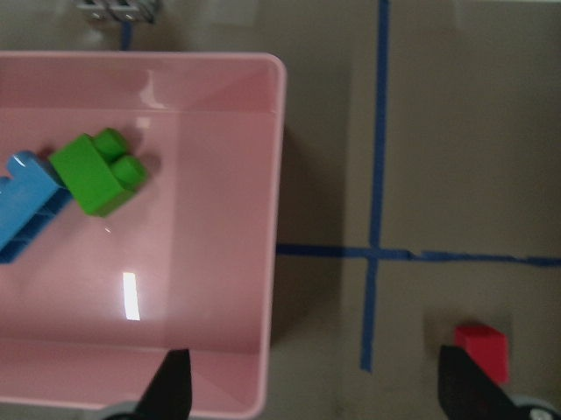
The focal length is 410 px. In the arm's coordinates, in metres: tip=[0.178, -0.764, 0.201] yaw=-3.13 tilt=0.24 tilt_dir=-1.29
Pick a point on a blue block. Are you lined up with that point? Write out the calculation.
Blue block: pixel (33, 197)
Where the gripper would land: (312, 302)
Offset right in the picture ≈ -0.236 m
Offset up in the picture ≈ 0.095 m
Picture right, in the arm's axes = (cos(yaw), sin(yaw)) = (cos(-3.13), sin(-3.13)) = (-1.000, -0.012)
Picture up, in the arm's axes = (-sin(yaw), cos(yaw)) = (0.012, -1.000)
Move = offset right × picture right + offset up × picture up = -0.236 × (-1.000, -0.012) + 0.095 × (0.012, -1.000) = (0.237, -0.092) m
Target = tip + move = (0.178, -0.764) + (0.237, -0.092) = (0.415, -0.856) m
Distance to move = √(0.237² + (-0.092)²) = 0.254 m
Lined up (within 0.02 m)? 0.254 ≥ 0.02, so no
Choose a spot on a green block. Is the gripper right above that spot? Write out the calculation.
Green block: pixel (102, 175)
Where the gripper would land: (312, 302)
Offset right in the picture ≈ -0.176 m
Offset up in the picture ≈ 0.112 m
Picture right, in the arm's axes = (cos(yaw), sin(yaw)) = (cos(-3.13), sin(-3.13)) = (-1.000, -0.012)
Picture up, in the arm's axes = (-sin(yaw), cos(yaw)) = (0.012, -1.000)
Move = offset right × picture right + offset up × picture up = -0.176 × (-1.000, -0.012) + 0.112 × (0.012, -1.000) = (0.177, -0.110) m
Target = tip + move = (0.178, -0.764) + (0.177, -0.110) = (0.355, -0.874) m
Distance to move = √(0.177² + (-0.110)²) = 0.208 m
Lined up (within 0.02 m)? 0.208 ≥ 0.02, so no
